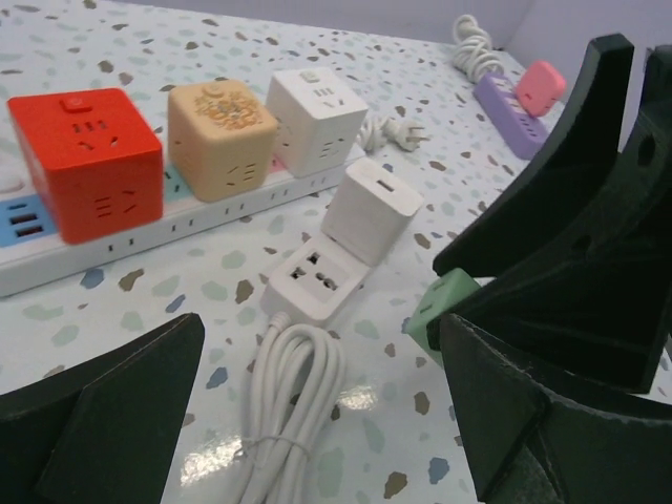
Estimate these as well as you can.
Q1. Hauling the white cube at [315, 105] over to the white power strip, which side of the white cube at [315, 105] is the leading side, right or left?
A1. left

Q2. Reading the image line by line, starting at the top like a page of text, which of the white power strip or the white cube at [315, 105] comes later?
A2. the white power strip

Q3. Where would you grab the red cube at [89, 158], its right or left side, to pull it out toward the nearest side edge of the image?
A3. left

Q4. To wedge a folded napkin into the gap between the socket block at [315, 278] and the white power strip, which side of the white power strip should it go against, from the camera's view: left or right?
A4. right

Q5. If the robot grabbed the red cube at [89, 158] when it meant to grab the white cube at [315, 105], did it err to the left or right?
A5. left

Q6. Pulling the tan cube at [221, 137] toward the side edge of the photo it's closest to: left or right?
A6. left

